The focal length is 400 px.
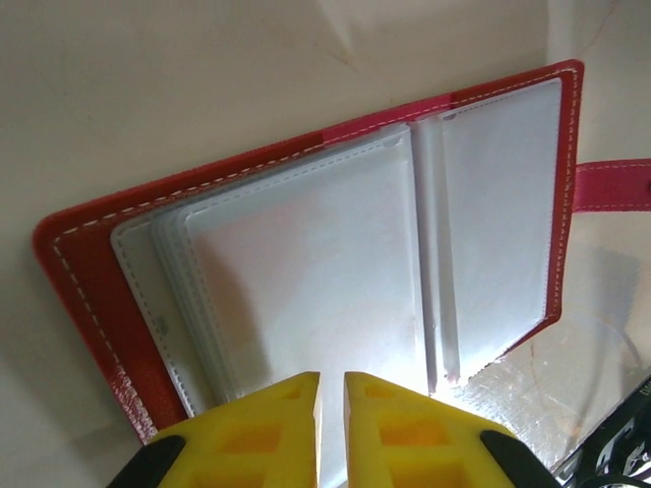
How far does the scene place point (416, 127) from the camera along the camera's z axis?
0.103m

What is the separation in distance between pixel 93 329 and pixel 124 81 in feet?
0.147

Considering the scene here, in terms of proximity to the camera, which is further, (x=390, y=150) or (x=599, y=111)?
(x=599, y=111)

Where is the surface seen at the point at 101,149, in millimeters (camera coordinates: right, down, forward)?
(-39, -16, 70)

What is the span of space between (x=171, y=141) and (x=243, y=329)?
4.0cm

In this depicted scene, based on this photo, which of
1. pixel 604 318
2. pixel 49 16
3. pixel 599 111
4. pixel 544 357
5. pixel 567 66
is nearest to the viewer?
pixel 49 16

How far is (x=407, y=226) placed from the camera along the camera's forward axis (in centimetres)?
9.9

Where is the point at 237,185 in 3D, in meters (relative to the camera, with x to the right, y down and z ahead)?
(-0.017, -0.011, 0.077)

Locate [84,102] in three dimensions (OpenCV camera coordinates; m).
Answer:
(-0.040, -0.024, 0.066)

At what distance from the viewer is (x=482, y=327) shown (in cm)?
14.0

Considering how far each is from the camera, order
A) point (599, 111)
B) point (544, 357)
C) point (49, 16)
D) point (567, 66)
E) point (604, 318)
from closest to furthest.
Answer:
point (49, 16) → point (567, 66) → point (599, 111) → point (544, 357) → point (604, 318)

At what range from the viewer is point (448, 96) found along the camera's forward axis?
109 millimetres

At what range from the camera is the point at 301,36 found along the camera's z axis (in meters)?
0.083

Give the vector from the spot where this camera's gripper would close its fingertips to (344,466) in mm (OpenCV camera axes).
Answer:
(4, 30, 23)

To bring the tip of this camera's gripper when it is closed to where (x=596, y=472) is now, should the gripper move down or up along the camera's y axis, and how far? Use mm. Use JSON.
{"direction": "down", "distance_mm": 137}

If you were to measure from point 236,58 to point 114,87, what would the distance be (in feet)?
0.076

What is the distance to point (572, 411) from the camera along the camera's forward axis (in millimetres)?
249

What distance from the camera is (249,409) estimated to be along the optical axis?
7.3cm

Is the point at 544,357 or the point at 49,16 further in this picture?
the point at 544,357

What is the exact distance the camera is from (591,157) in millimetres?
166

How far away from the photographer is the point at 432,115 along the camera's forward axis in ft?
0.340

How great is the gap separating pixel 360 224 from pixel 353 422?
4.2 centimetres

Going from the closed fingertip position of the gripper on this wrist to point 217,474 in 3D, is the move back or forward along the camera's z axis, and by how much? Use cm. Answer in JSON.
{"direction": "back", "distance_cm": 3.5}

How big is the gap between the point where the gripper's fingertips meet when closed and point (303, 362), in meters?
0.010

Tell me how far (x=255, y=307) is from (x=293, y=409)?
0.071 feet

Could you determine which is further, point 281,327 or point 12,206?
point 281,327
